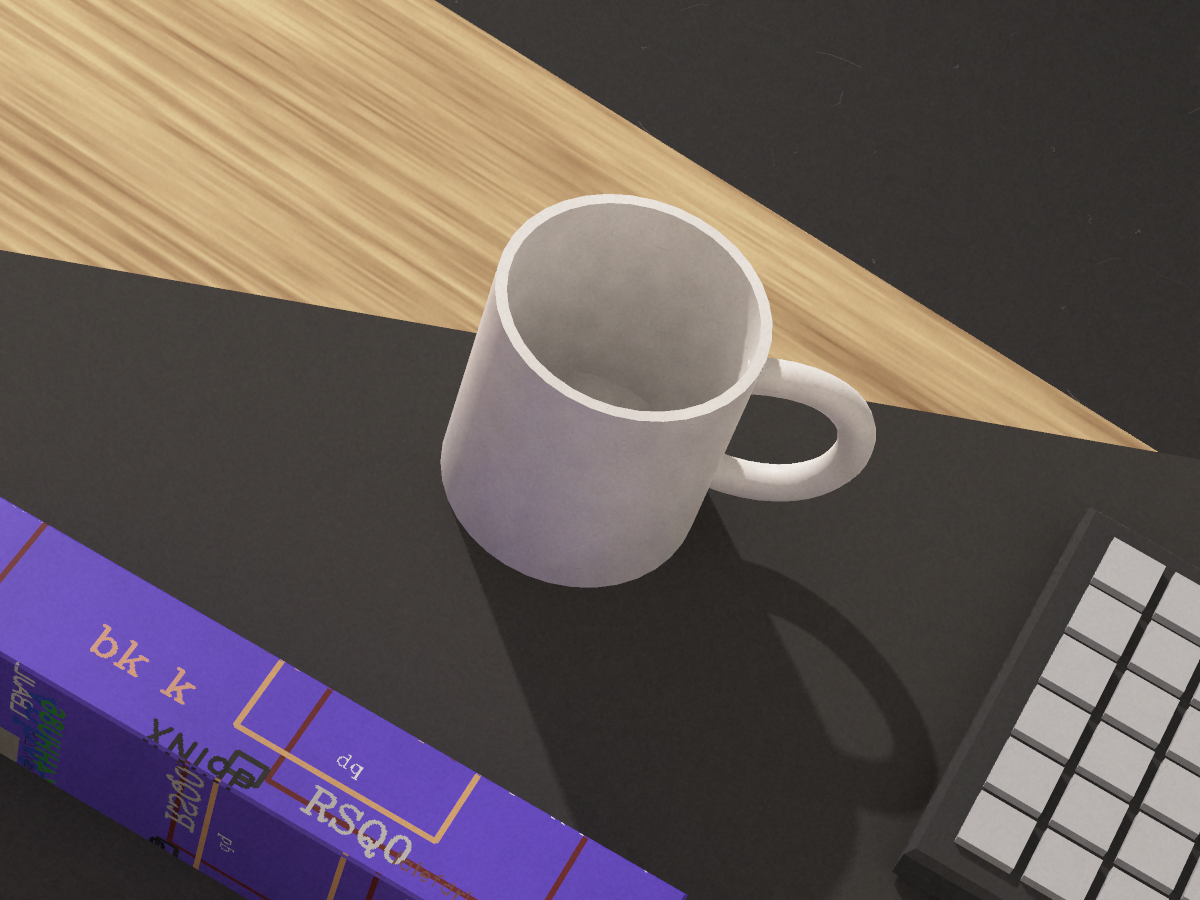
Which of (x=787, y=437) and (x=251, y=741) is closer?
(x=251, y=741)

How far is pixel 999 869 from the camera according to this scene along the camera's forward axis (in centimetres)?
73.0

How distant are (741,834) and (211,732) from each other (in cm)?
14.6

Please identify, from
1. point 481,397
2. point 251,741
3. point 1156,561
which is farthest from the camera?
point 1156,561

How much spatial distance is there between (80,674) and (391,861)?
3.31 inches

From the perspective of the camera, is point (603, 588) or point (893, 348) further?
point (893, 348)

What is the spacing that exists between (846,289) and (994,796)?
175 millimetres

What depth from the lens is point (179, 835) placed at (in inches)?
27.10

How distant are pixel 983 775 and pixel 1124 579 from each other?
78mm

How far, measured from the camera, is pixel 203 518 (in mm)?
754

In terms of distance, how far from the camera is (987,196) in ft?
6.18

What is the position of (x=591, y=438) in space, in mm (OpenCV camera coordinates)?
(-2, -3, 714)

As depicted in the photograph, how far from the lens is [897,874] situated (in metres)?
0.74

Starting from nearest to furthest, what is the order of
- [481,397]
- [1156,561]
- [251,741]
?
[251,741]
[481,397]
[1156,561]

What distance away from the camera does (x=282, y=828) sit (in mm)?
662

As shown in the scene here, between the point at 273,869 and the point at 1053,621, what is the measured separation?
0.748 feet

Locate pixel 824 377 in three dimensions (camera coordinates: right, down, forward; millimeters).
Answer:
(57, -18, 738)

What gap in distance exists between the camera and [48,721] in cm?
67.9

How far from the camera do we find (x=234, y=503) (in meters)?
0.76

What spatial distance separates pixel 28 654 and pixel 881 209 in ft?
4.08

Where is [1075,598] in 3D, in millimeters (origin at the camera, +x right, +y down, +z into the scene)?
(128, 40, 784)

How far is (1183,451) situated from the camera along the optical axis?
5.898 feet
